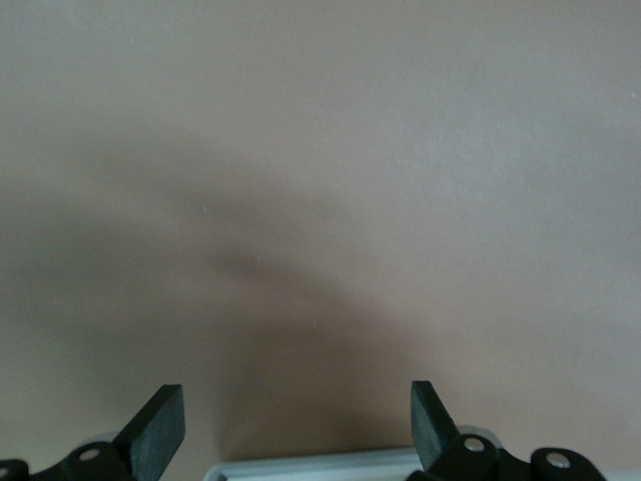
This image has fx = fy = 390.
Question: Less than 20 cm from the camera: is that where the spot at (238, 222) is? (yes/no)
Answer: no

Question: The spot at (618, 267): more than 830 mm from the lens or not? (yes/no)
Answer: no

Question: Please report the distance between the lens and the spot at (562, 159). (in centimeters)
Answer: 31.6 cm

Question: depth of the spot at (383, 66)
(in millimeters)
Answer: 308 mm

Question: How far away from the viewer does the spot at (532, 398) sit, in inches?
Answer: 14.3 in

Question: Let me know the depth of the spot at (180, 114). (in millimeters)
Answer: 324 mm

